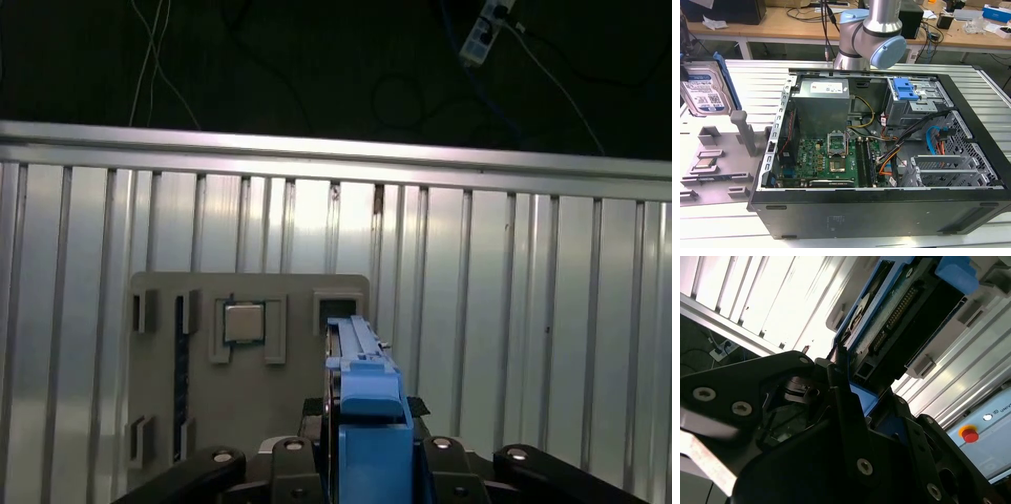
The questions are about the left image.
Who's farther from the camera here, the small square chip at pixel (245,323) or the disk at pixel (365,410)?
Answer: the small square chip
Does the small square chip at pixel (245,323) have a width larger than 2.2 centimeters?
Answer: yes
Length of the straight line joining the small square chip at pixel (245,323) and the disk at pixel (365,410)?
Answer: approximately 24.7 centimeters
